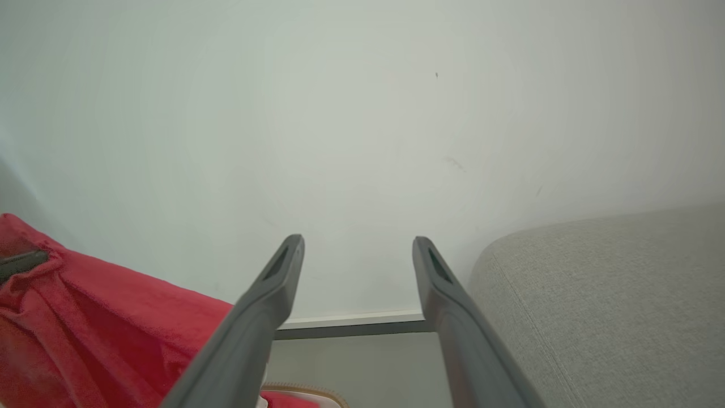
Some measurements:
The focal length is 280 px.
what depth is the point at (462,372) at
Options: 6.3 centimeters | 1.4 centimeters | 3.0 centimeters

6.3 centimeters

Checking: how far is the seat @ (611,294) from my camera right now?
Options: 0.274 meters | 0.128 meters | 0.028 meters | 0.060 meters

0.274 meters

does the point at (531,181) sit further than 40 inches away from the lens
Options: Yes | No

No

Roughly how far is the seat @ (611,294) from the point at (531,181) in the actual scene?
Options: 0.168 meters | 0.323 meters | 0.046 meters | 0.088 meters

0.323 meters

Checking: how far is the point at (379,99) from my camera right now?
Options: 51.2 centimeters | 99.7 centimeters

51.2 centimeters

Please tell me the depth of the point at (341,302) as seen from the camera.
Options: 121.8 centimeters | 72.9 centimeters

72.9 centimeters

